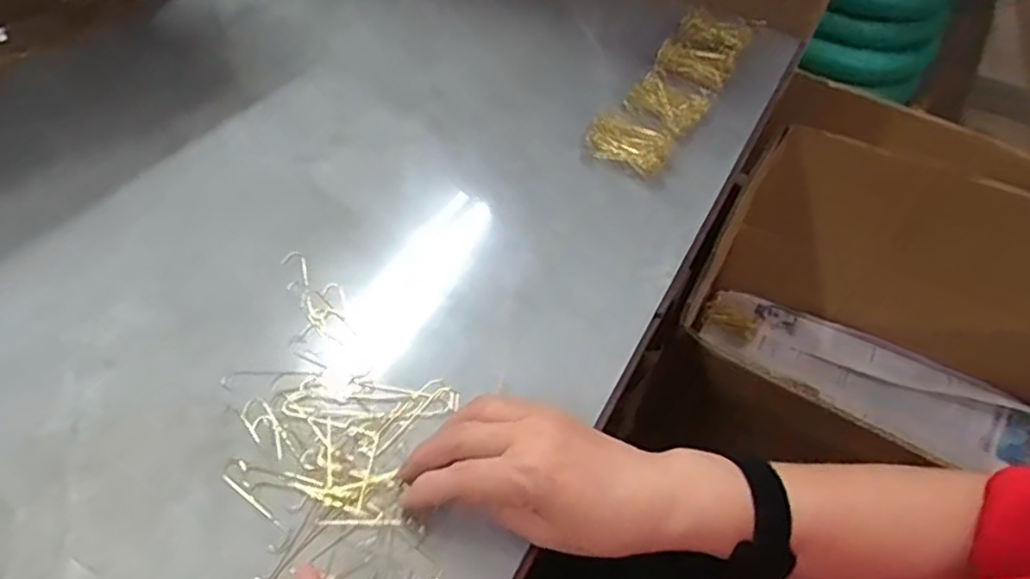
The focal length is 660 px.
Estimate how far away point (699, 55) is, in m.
0.61
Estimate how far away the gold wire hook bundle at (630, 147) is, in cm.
57.0
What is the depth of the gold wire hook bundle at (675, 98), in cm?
57.7
